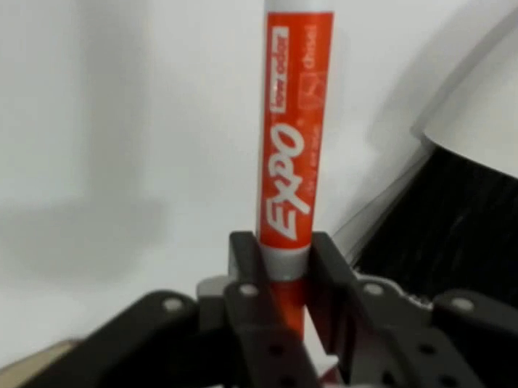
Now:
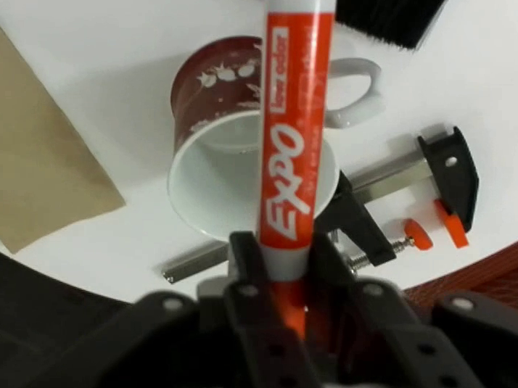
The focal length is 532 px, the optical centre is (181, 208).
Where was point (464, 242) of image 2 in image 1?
out of view
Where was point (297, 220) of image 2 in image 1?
moved
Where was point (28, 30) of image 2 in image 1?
hidden
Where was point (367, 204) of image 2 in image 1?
out of view
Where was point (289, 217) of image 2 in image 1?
moved
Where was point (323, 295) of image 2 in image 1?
on the gripper
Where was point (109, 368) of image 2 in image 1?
on the gripper
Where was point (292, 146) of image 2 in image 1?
moved
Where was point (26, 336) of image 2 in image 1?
out of view
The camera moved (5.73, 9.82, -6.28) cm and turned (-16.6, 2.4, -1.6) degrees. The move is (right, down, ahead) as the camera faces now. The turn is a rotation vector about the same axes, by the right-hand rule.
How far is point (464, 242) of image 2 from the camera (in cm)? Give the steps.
Match in image 1: out of view, so can't triangulate
Depth by eye ≈ 42.2 cm
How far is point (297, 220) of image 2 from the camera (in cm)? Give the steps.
Match in image 1: it moved, so can't triangulate
Depth by eye ≈ 14.9 cm
